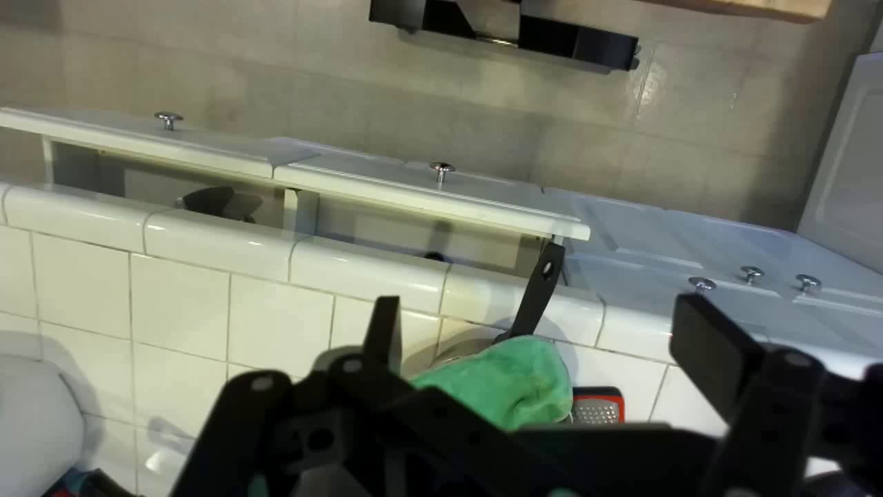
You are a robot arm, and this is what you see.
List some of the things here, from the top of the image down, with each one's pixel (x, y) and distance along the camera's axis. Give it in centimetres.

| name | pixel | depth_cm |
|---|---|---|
| black metal frame | [606, 49] | 116.2 |
| black kitchen utensil | [212, 201] | 67.7 |
| white cabinet | [843, 212] | 104.6 |
| white cabinet | [623, 230] | 88.8 |
| white cabinet | [782, 255] | 91.1 |
| black handled pan | [541, 286] | 43.5 |
| white cabinet | [639, 300] | 52.5 |
| white cabinet | [863, 328] | 57.1 |
| green cloth | [514, 383] | 46.0 |
| red metal grater | [592, 405] | 49.8 |
| white plastic container | [42, 424] | 55.3 |

